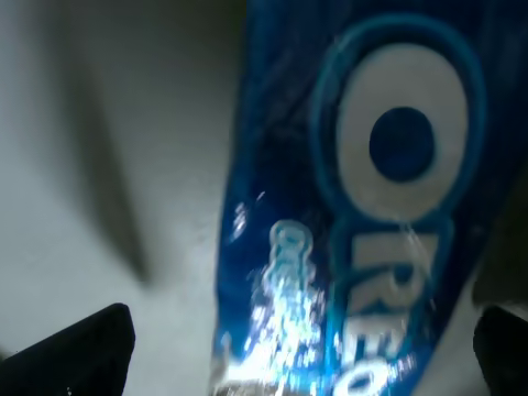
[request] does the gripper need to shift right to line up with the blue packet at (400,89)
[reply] Yes.
